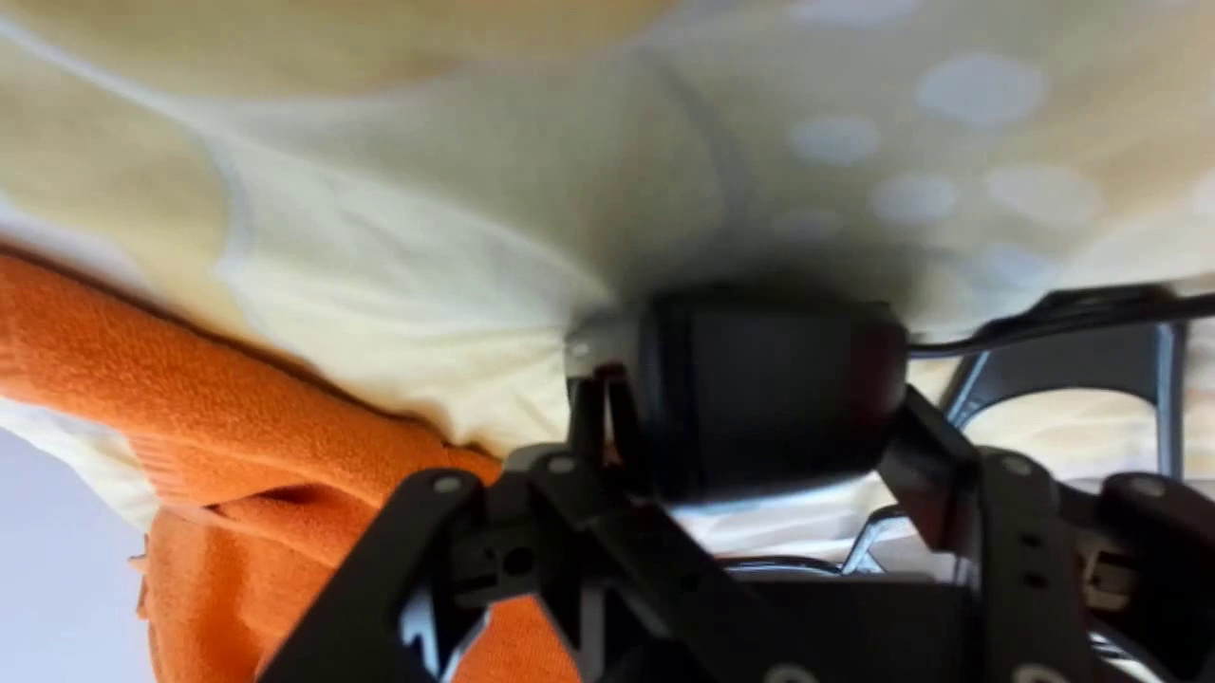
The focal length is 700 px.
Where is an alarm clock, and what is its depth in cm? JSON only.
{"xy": [778, 389], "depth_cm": 13.1}
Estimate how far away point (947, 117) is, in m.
0.10
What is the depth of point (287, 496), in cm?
29.0
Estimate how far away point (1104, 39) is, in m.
0.09
